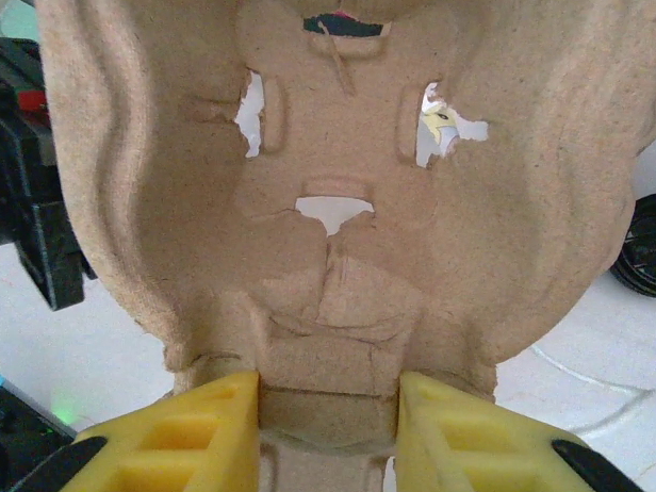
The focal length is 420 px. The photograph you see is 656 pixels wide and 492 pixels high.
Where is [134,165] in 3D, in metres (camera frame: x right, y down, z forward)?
(-0.036, -0.015, 0.078)

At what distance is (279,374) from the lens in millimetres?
91

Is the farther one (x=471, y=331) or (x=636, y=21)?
(x=471, y=331)

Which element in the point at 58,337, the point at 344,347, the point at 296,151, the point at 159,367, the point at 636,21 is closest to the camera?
the point at 636,21

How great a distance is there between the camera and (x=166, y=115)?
3.20 inches

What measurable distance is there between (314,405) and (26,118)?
0.119m

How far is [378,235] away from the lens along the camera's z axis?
0.363 feet

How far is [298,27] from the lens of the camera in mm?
106

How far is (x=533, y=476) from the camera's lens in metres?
0.059

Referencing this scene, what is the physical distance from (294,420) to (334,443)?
1.0 centimetres

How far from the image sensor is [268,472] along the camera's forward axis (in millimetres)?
101

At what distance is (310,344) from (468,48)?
77 millimetres

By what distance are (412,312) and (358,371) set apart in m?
0.019

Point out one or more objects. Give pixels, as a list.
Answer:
- brown carrier (335, 201)

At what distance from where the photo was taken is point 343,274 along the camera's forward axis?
10.0 cm

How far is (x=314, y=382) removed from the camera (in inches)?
3.61

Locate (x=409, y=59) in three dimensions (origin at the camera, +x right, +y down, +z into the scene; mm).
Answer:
(21, -48, 108)

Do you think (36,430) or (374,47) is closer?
(374,47)
